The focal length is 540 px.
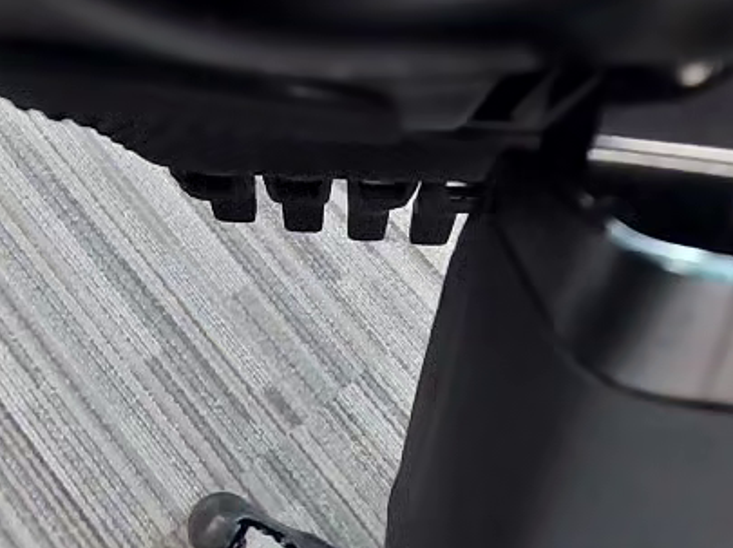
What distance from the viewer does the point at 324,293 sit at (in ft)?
1.903

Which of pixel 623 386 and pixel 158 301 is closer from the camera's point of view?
pixel 623 386

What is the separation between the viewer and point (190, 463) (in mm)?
509

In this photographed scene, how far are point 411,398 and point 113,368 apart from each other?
302 mm

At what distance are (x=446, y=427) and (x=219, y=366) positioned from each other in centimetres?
50.9

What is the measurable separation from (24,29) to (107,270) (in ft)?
1.829

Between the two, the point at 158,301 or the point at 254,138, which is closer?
the point at 254,138

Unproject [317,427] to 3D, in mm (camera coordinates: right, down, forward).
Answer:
(-50, 154, 538)

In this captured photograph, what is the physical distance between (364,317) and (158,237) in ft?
0.773

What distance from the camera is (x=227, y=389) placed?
0.533m

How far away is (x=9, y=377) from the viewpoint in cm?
50.0

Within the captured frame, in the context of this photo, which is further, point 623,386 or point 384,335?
point 384,335

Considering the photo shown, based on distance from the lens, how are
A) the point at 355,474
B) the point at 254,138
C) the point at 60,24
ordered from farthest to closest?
the point at 355,474, the point at 254,138, the point at 60,24

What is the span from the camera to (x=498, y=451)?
0.053 metres

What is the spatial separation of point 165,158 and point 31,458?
1.747 ft

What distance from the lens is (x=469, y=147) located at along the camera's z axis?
0.061 m

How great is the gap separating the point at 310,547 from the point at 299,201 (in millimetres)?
428

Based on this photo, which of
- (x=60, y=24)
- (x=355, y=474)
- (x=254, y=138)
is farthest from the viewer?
(x=355, y=474)

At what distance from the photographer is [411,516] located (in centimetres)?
7.0

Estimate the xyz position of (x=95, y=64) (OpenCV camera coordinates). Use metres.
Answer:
(-0.024, -0.018, 0.046)

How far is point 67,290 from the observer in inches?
20.99

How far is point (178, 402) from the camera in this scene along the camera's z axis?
52.3 cm

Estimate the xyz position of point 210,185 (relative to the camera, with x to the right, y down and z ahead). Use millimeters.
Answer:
(-34, -19, 117)
